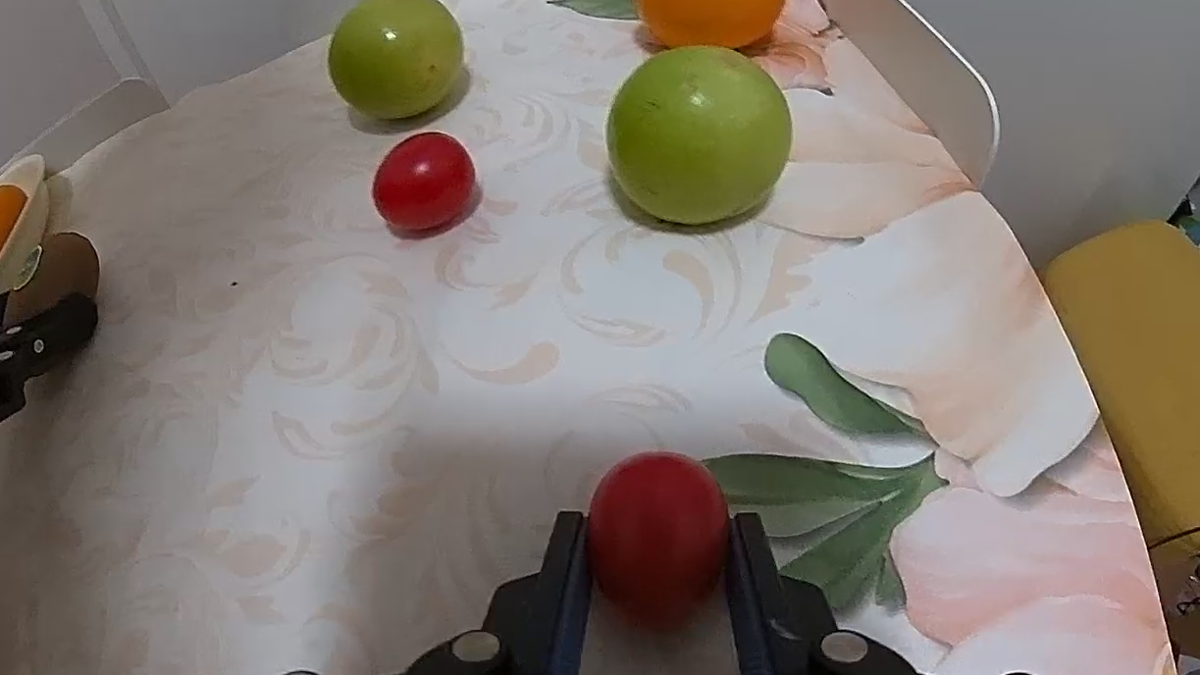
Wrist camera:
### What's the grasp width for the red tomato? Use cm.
2.7 cm

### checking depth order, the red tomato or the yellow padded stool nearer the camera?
The red tomato

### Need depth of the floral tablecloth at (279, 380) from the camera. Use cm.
15.1 cm

